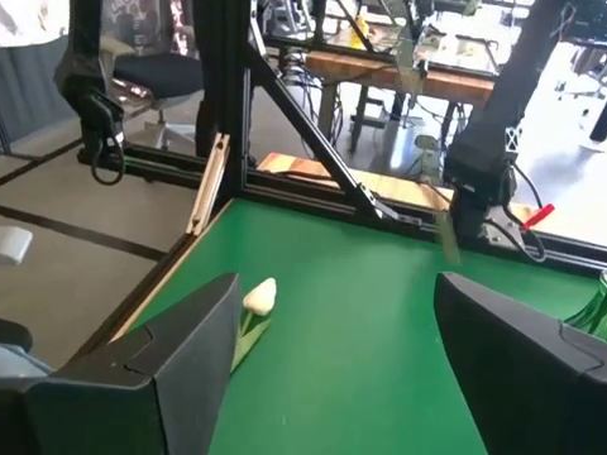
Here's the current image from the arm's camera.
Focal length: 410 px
**How much larger is the depth of the spot at [186, 281] than that of the spot at [445, 384] (inches)?**
3.3

**Please tell me the depth of the spot at [9, 134] as seen from the camera. (Unit: inches)**
92.6

**depth of the spot at [333, 345]
(Unit: inches)**
17.0

**What depth does the camera see the spot at [319, 238] at (inches)?**
23.2

